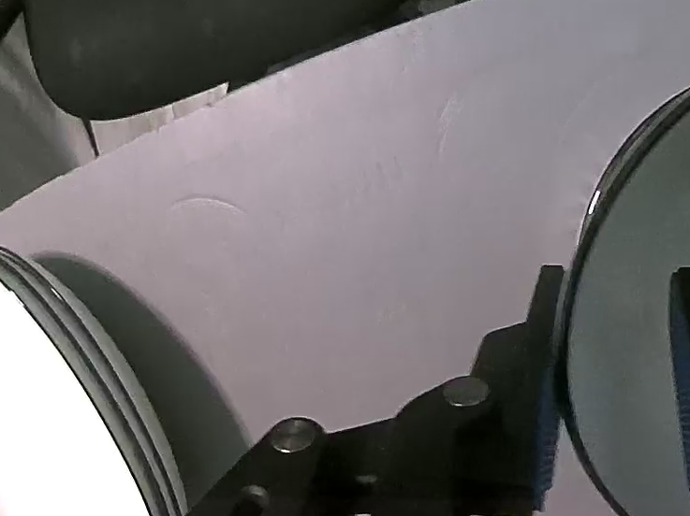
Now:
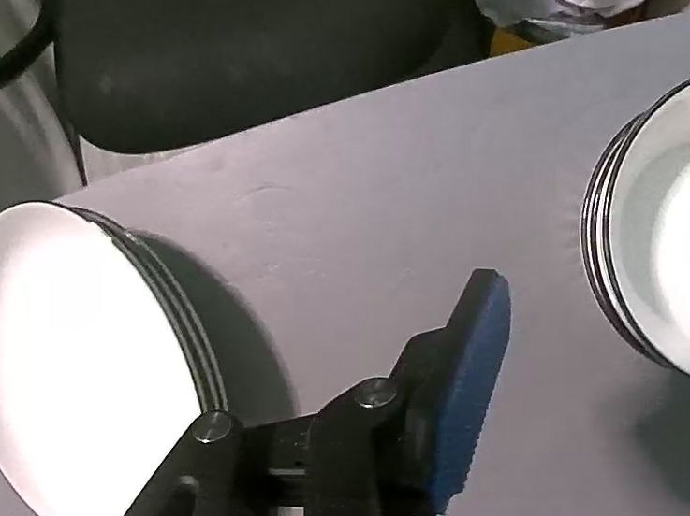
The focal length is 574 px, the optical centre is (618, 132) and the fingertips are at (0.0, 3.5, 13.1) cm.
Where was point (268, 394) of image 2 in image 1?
[213, 428]
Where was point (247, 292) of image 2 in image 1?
[179, 323]
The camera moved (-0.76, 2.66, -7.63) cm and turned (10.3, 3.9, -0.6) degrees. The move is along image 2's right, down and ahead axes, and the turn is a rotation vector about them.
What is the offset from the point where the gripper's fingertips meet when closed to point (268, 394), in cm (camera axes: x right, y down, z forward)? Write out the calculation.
Same point in image 1: (213, 428)
Lens distortion: too large to triangulate
Depth by eye ≈ 20.6 cm
Right of the camera ≈ -16.0 cm
Down from the camera ≈ 12.0 cm
Offset = (right, down, depth) - fingertips = (-16.0, 12.0, 20.6) - (0.0, 3.5, 13.1) = (-16.0, 8.5, 7.5) cm
If I closed now, would that point be between the fingertips? no
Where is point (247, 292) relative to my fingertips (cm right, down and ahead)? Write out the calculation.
Same point in image 1: (179, 323)
Lens distortion: too large to triangulate
Depth by eye ≈ 21.3 cm
Right of the camera ≈ -16.8 cm
Down from the camera ≈ 7.3 cm
Offset = (right, down, depth) - fingertips = (-16.8, 7.3, 21.3) - (0.0, 3.5, 13.1) = (-16.8, 3.8, 8.2) cm
If I closed now, would that point be between the fingertips? no
